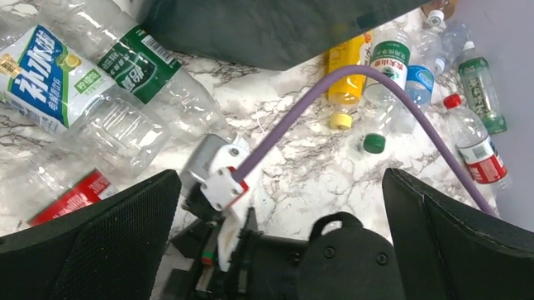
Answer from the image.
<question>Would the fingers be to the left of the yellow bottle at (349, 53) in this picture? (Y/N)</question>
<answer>Y</answer>
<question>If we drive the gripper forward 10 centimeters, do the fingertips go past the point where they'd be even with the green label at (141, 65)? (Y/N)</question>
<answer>N</answer>
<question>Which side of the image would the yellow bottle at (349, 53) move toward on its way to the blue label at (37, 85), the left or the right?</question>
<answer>Left</answer>
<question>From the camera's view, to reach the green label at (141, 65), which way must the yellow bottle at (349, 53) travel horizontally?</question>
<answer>Left</answer>
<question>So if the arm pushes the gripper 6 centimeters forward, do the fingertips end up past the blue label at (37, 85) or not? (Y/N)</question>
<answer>N</answer>
